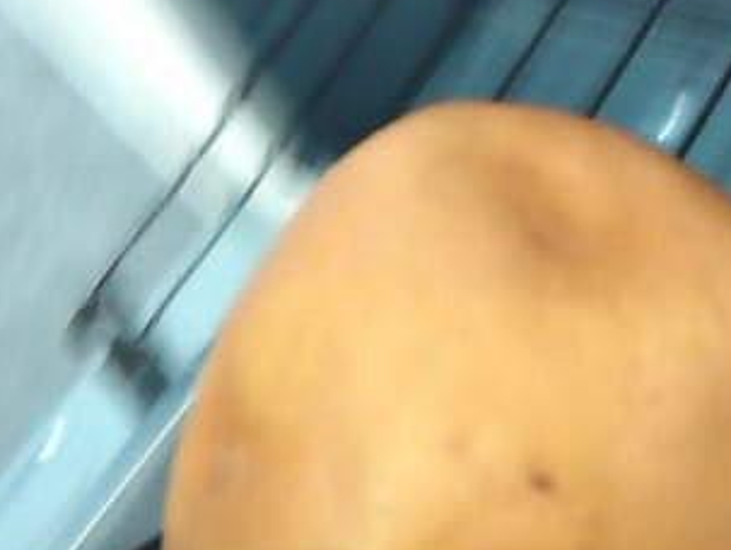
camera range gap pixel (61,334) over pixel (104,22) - 0.116 m.
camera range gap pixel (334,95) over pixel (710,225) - 0.210 m.
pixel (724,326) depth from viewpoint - 0.080 m.
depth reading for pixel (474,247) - 0.081 m.
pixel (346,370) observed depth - 0.080 m.
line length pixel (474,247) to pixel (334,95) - 0.220 m.
